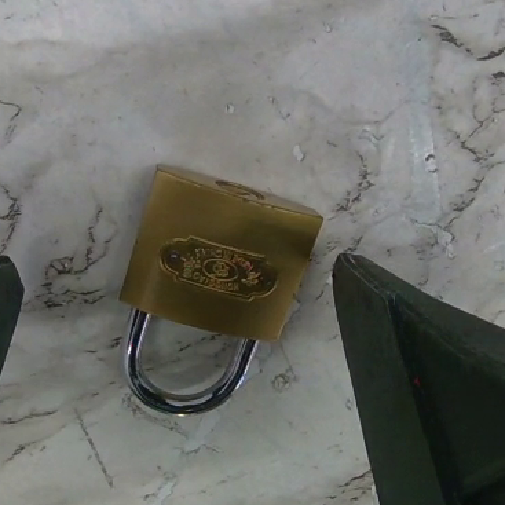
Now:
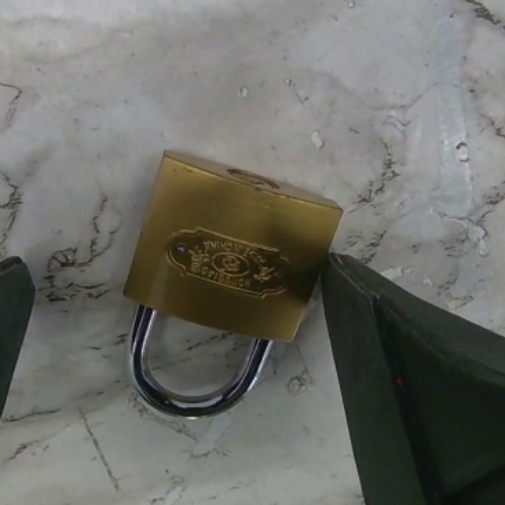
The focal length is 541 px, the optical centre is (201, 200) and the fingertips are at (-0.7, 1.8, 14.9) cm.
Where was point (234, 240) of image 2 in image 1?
[223, 247]
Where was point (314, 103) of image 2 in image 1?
[295, 119]
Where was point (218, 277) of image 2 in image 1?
[208, 282]
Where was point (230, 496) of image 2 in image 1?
[219, 489]
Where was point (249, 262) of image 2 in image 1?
[237, 267]
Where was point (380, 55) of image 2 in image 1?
[356, 75]
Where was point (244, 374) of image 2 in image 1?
[232, 373]
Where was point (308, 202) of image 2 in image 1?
[292, 212]
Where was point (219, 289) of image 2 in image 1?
[209, 293]
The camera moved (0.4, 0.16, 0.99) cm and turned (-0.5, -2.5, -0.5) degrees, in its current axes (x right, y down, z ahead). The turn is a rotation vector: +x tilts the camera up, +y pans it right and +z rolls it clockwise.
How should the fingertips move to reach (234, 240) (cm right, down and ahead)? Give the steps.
In image 1: (223, 247)
Lens distortion: small
With the camera's turn undone = (223, 247) rotated by (0.5, 2.5, 0.5) degrees = (246, 243)
Parallax in x = 246 - 234 = 12 px
Pixels from centre = 246 - 201 = 45 px
Depth = (focal length * move right - pixels from centre * move ahead) / parallax = (541 * 0.4 - 45 * 0.99) / 12 = (216.4 - 44.55) / 12 = 171.85 / 12 = 14.3 cm
Right of the camera = (x - centre x) * depth / focal length = (234 - 201) * 14.3 / 541 = 0.9 cm
Down from the camera = (y - centre y) * depth / focal length = (240 - 200) * 14.3 / 541 = 1.1 cm
From the fingertips = (right, down, depth) - fingertips = (0.9, 1.1, 14.3) - (-0.7, 1.8, 14.9) = (1.6, -0.7, -0.6) cm
Would closing now pinch that exact spot? yes
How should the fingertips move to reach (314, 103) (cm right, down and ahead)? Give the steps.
In image 1: (295, 119)
Lens distortion: small, but there's too little parallax to triangulate reliably
Depth by eye ≈ 14.2 cm
Right of the camera = (x - centre x) * depth / focal length = (314 - 201) * 14.2 / 541 = 3.0 cm
Down from the camera = (y - centre y) * depth / focal length = (103 - 200) * 14.2 / 541 = -2.5 cm
From the fingertips = (right, down, depth) - fingertips = (3.0, -2.5, 14.2) - (-0.7, 1.8, 14.9) = (3.7, -4.3, -0.7) cm
Would closing now pinch that exact spot? no
